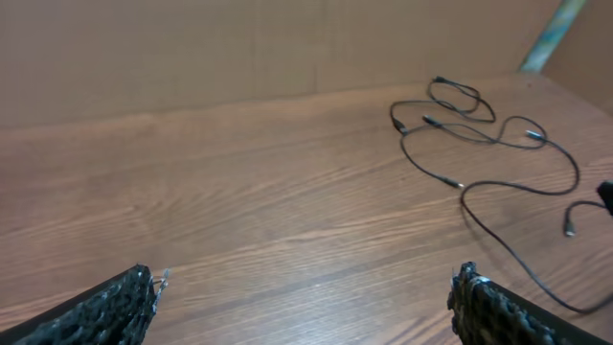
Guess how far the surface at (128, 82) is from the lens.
approximately 60.4 centimetres
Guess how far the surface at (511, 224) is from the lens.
approximately 52.4 centimetres
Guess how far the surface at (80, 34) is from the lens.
approximately 52.4 centimetres
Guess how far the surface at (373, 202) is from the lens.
approximately 53.3 centimetres
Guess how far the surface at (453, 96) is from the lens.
approximately 81.1 centimetres
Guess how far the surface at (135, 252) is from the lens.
approximately 43.4 centimetres
